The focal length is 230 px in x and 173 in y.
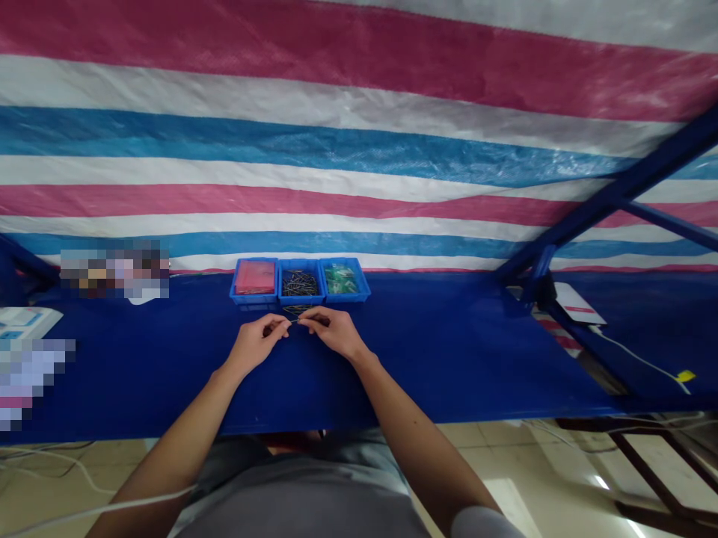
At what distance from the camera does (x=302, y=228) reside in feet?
1.69

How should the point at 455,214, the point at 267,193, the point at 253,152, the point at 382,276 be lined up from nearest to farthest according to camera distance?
1. the point at 253,152
2. the point at 267,193
3. the point at 455,214
4. the point at 382,276

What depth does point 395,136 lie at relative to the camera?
37.3cm

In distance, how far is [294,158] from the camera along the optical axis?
0.37m

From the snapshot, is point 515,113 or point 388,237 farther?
point 388,237

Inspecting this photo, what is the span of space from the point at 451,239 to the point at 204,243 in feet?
1.88

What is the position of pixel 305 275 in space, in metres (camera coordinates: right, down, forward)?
(-0.133, 0.021, 0.559)

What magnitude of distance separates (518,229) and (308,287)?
48.9cm

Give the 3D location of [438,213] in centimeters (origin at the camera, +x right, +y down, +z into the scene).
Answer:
(16.2, -15.6, 54.3)

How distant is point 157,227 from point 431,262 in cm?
65.0

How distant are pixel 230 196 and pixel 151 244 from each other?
0.698 ft

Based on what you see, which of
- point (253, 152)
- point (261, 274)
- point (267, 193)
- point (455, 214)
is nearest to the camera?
point (253, 152)

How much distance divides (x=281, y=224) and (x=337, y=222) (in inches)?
4.89

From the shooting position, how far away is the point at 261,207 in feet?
1.47

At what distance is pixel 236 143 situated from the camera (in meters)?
0.33

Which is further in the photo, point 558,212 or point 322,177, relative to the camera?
point 558,212

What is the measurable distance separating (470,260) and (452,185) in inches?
12.07

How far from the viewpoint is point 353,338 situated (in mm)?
408

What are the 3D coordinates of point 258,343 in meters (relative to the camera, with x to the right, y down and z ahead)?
(-0.167, 0.165, 0.363)

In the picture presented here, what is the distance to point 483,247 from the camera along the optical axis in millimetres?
641

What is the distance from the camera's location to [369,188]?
0.43 m

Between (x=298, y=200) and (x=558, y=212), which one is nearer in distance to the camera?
(x=298, y=200)

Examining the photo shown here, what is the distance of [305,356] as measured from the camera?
41.0cm
